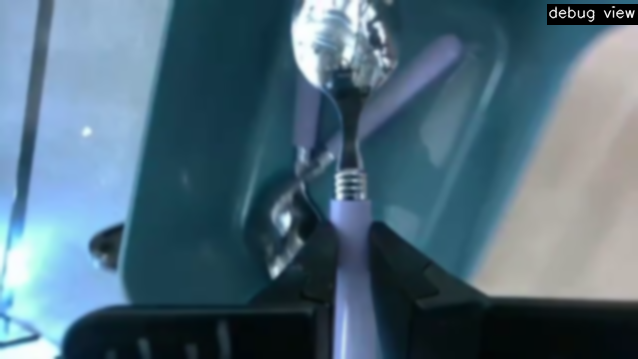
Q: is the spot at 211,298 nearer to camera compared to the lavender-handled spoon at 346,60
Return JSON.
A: {"answer": false}
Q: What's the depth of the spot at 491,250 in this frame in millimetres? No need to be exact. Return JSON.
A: {"answer_mm": 176}
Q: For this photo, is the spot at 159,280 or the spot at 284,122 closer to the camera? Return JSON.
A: {"answer": "spot at 159,280"}
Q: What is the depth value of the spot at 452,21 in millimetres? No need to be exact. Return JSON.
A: {"answer_mm": 162}
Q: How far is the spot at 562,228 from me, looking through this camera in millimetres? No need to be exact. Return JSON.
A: {"answer_mm": 166}
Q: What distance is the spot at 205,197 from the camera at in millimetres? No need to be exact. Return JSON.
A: {"answer_mm": 175}
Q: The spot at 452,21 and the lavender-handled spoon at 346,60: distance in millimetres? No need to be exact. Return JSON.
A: {"answer_mm": 99}
